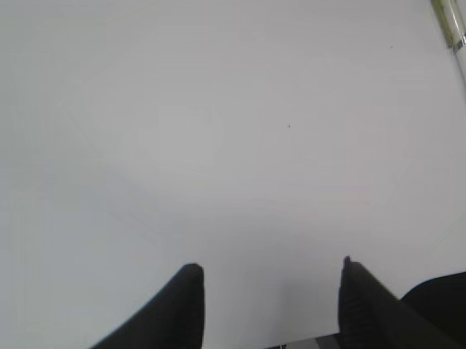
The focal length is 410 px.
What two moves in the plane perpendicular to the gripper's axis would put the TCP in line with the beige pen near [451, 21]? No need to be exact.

Move 0.13 m to the right and 0.08 m up.

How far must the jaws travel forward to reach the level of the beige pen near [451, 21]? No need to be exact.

0.22 m.

